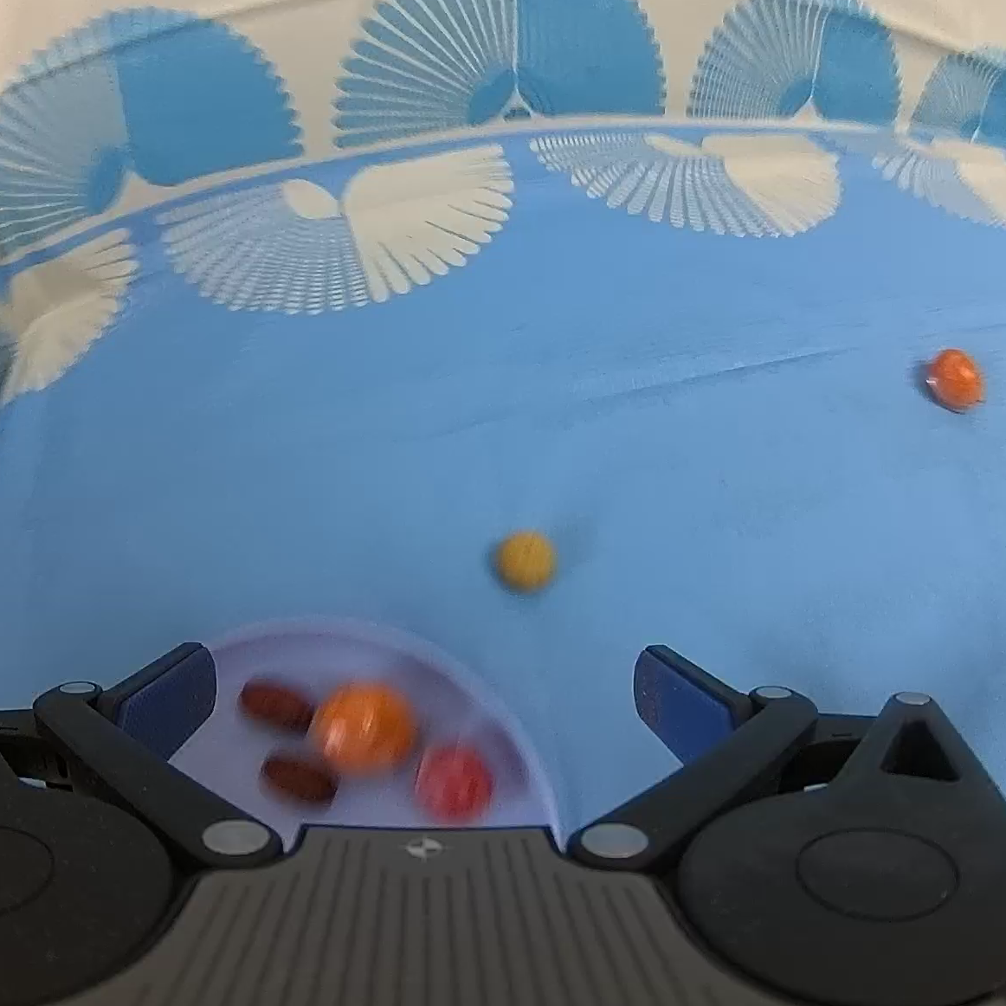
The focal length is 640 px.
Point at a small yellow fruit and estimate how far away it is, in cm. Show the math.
Pixel: (526, 558)
Edges: (525, 531), (525, 592)
Apparent size = 592 − 531 = 61 px
Actual size ≈ 2.7 cm
Distance = focal length × actual size ÷ apparent size = 640 × 2.7 ÷ 61 = 28.3 cm
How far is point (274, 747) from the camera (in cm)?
25.2
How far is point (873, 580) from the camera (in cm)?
25.7
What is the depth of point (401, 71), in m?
0.401
